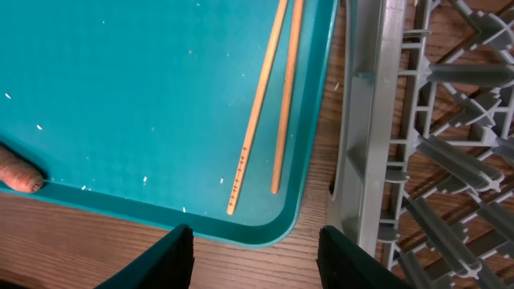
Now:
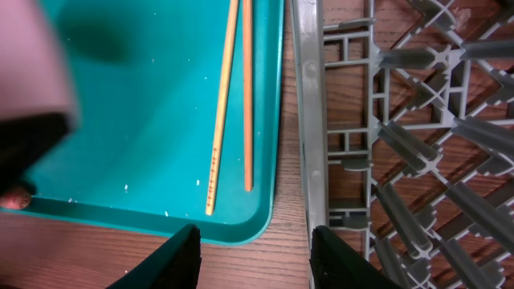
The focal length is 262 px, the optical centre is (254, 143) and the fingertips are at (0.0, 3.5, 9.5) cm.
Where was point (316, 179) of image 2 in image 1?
[374, 188]
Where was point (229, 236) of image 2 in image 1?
[247, 237]
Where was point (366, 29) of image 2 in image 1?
[417, 41]
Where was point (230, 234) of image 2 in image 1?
[248, 236]
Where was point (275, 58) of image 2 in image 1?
[321, 62]
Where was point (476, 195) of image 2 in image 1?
[511, 216]
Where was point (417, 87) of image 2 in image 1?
[463, 103]
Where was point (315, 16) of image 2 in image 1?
[400, 23]
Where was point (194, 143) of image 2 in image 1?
[223, 140]
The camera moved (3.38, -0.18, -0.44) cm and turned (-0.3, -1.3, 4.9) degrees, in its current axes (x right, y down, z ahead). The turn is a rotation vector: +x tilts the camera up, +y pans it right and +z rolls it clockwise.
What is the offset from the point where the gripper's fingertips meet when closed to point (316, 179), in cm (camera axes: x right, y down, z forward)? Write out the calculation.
Match in image 1: (374, 188)
Lens distortion: small
Without the rotation = (374, 188) rotated by (0.3, 1.3, -4.9) degrees = (385, 176)
Disparity in x = 385 − 316 = 69 px
Pixels from centre = 385 − 254 = 131 px
Depth = (focal length × move right − pixels from centre × move ahead) / disparity = (262 × 3.38 − 131 × (-0.44)) / 69 = (885.56 − (-57.64)) / 69 = 943.2 / 69 = 13.7 cm
Right of the camera = (x − centre x) × depth / focal length = (316 − 254) × 13.7 / 262 = 3.2 cm
Down from the camera = (y − centre y) × depth / focal length = (179 − 143) × 13.7 / 262 = 1.9 cm
From the fingertips = (right, down, depth) − fingertips = (3.2, 1.9, 13.7) − (0.0, 3.5, 9.5) = (3.2, -1.6, 4.2) cm
Between the fingers? no
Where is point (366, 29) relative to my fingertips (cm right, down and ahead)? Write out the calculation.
Match in image 1: (417, 41)
Lens distortion: small
Without the rotation = (417, 41) rotated by (0.3, 1.3, -4.9) degrees = (416, 24)
Disparity in x = 416 − 366 = 50 px
Pixels from centre = 416 − 254 = 162 px
Depth = (focal length × move right − pixels from centre × move ahead) / disparity = (262 × 3.38 − 162 × (-0.44)) / 50 = (885.56 − (-71.28)) / 50 = 956.84 / 50 = 19.1 cm
Right of the camera ≈ 8.3 cm
Down from the camera ≈ -8.4 cm
From the fingertips = (right, down, depth) − fingertips = (8.3, -8.4, 19.1) − (0.0, 3.5, 9.5) = (8.3, -11.9, 9.6) cm
Between the fingers? no
